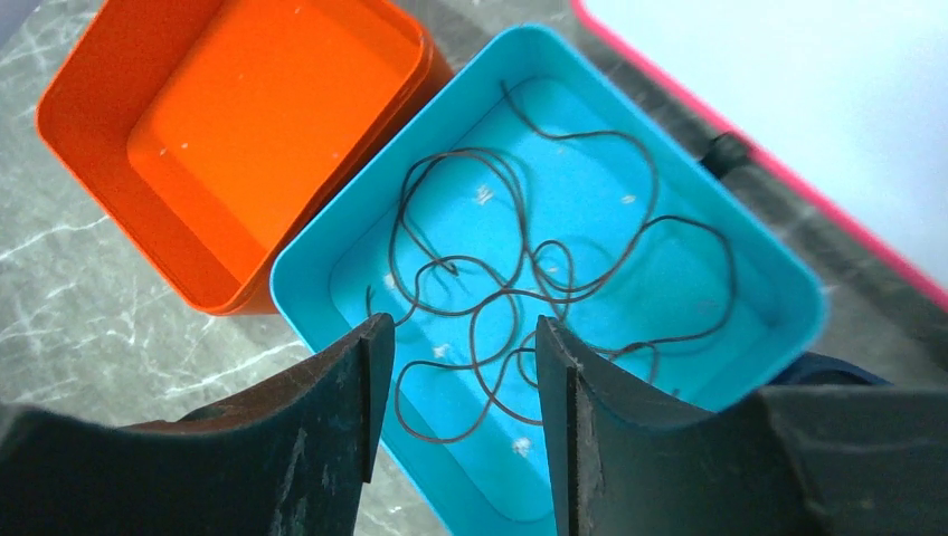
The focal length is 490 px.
If this picture were projected onto a translucent screen, which side would the whiteboard near 817,73 be on for someone watching from behind it: right or left?
Left.

With pixel columns counted from the left edge, is the whiteboard near 817,73's column minus the centre column negative or positive?
Positive.

